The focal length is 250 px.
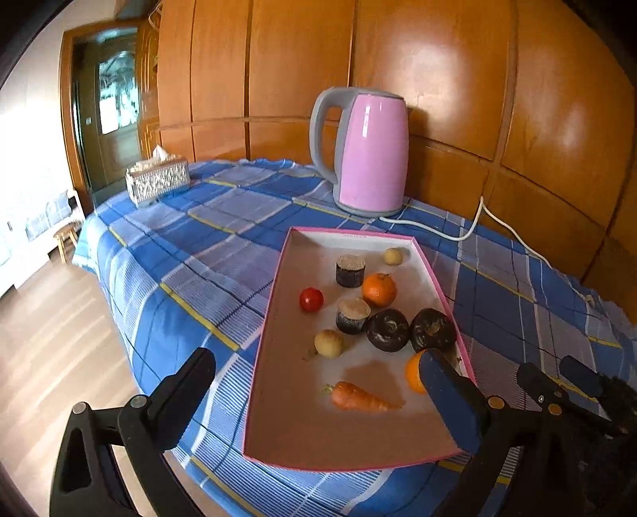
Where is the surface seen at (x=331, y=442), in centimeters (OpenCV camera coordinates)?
(1.1, 12.6, 15.5)

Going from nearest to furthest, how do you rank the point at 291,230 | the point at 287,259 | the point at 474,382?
the point at 474,382 < the point at 287,259 < the point at 291,230

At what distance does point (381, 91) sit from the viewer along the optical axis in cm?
31.2

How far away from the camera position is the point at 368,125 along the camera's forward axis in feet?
1.12

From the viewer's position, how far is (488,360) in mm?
214

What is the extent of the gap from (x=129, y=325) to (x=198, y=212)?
10.71 inches

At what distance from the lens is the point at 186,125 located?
32.57 inches

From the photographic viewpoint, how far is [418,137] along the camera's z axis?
1.527 ft

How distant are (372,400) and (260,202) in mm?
431

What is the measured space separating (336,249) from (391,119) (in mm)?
246

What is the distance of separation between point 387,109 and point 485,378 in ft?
1.34

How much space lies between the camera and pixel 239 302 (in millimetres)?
263

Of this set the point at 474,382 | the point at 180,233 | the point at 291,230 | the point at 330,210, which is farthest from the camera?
the point at 330,210

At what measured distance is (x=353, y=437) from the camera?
0.519 ft

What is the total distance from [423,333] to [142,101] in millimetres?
2723

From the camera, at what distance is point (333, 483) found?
139 mm

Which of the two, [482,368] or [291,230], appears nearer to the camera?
[482,368]

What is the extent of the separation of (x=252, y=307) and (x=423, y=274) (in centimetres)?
21.5

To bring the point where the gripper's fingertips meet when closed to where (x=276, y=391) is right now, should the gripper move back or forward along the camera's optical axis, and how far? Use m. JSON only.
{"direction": "forward", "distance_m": 0.057}

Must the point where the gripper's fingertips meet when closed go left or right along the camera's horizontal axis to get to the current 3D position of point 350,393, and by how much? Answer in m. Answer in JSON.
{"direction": "right", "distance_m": 0.026}

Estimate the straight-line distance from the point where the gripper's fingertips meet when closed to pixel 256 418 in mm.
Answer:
90

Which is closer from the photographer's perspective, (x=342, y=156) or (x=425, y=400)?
(x=425, y=400)

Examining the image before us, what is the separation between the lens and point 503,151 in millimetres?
366

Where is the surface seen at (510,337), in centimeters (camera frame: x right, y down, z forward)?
(25.6, 7.9, 24.1)

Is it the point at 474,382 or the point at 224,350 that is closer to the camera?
the point at 474,382

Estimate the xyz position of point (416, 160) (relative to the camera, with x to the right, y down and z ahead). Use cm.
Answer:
(23.7, -27.6, 49.8)

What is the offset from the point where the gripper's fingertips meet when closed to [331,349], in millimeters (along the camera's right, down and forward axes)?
(14, 27, 73)
